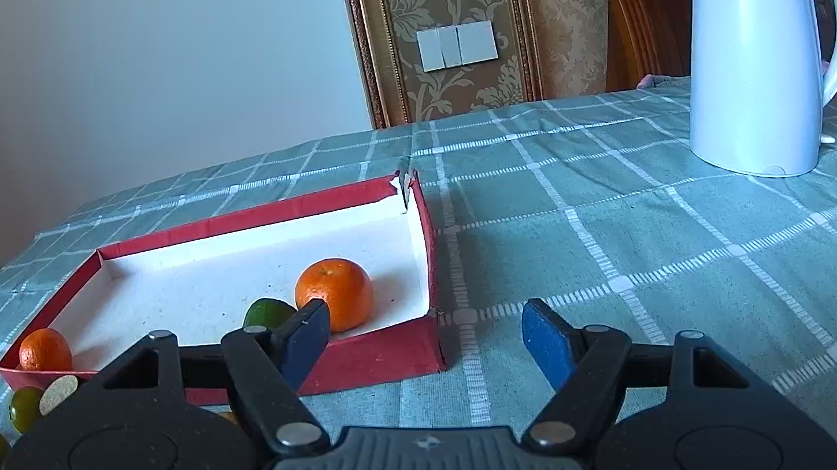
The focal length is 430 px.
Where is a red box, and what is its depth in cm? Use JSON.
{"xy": [192, 273], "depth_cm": 32.8}
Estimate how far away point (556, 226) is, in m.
0.306
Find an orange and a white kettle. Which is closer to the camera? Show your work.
Orange: pixel (336, 281), depth ≈ 22.9 cm
White kettle: pixel (760, 85), depth ≈ 28.3 cm
Comparison: 22.9 < 28.3
Closer to the camera: orange
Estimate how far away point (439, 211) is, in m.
0.368
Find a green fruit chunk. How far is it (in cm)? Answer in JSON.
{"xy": [269, 312], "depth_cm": 21.3}
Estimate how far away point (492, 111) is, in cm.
66.3
